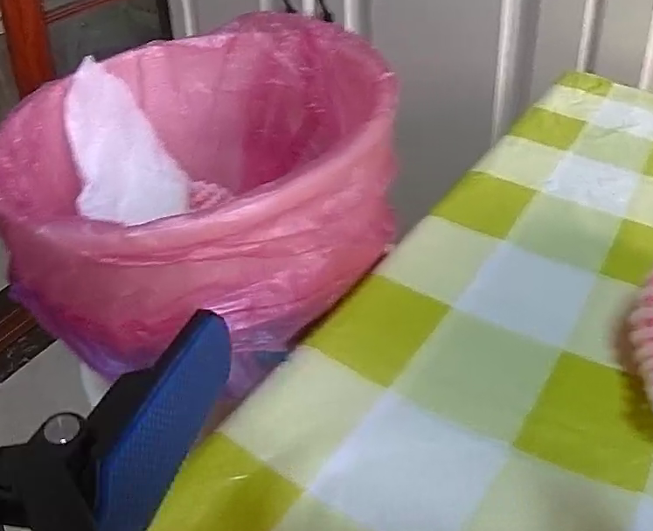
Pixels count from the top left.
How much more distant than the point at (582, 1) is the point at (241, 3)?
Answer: By about 12.7 inches.
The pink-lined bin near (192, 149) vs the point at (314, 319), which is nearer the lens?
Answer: The point at (314, 319) is closest.
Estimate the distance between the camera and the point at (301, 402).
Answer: The point at (301, 402) sits about 8.8 inches away.
